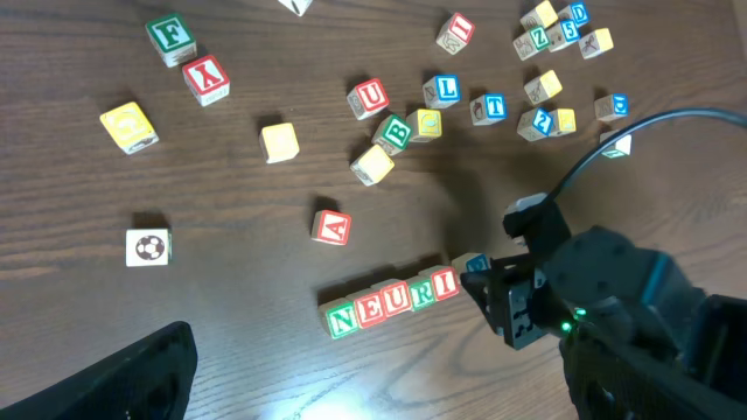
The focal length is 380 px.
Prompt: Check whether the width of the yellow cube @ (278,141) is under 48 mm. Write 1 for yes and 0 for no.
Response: 1

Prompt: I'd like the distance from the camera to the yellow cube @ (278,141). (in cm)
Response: 36.4 cm

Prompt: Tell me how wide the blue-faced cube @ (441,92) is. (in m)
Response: 0.042 m

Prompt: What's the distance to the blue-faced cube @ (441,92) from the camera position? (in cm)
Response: 43.6 cm

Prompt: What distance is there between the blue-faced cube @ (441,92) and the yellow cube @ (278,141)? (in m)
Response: 0.196 m

